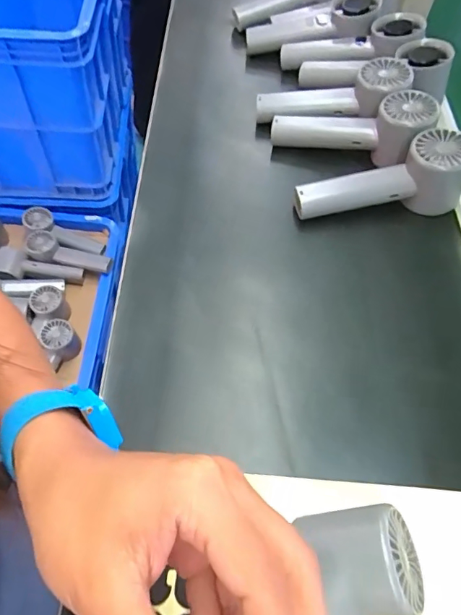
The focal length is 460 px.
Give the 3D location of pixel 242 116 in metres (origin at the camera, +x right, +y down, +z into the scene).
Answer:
(0.013, -0.210, 0.509)

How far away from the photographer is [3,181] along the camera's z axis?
94.0 centimetres

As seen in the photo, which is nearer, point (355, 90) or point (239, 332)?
point (239, 332)

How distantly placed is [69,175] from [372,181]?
0.70m

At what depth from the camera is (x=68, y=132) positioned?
2.787 ft

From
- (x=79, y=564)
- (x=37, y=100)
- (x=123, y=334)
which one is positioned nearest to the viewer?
(x=79, y=564)

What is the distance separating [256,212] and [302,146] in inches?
4.05

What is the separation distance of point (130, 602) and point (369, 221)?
0.37m

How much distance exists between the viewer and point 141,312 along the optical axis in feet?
1.24

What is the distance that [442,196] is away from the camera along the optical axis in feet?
1.41

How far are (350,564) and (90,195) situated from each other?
0.89 metres

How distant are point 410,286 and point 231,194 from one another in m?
0.19

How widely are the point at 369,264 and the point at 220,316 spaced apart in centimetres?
14.3

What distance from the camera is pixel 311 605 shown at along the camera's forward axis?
15.4 cm

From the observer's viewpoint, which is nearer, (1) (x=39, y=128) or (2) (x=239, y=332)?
(2) (x=239, y=332)

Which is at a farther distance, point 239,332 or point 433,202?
point 433,202

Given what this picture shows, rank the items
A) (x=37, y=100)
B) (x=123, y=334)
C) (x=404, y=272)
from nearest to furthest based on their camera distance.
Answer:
(x=123, y=334)
(x=404, y=272)
(x=37, y=100)

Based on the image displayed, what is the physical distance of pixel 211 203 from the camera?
44.5cm

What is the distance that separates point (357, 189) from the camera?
0.42 metres

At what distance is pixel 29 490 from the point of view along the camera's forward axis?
18.3 centimetres

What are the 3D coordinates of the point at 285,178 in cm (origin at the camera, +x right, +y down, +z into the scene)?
(5.6, -13.0, 46.7)

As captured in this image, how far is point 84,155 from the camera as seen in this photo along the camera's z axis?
2.963ft

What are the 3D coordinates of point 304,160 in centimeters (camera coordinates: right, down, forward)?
(7.7, -15.3, 48.0)
